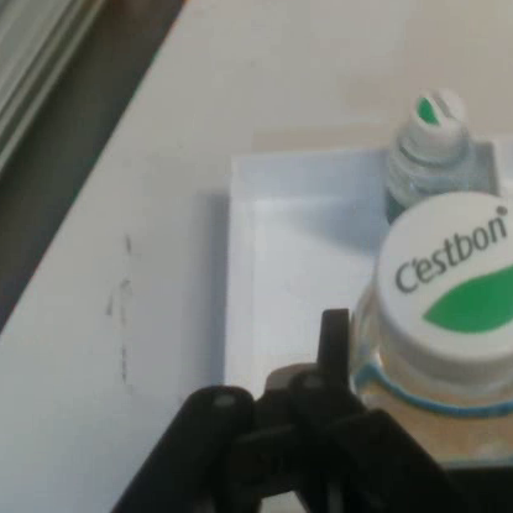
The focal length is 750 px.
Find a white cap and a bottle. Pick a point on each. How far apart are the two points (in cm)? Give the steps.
White cap: at (467, 277), depth ≈ 14.4 cm
Bottle: at (432, 151), depth ≈ 47.4 cm
Difference in the image plane ≈ 7.0 cm
Depth difference = 47.4 − 14.4 = 33.0 cm
Total distance = √(difference in the image plane² + depth difference²) = √(7.0² + 33.0²) = 33.7 cm
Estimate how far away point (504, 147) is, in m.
0.54
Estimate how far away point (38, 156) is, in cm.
83.1
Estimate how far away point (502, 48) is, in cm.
67.3
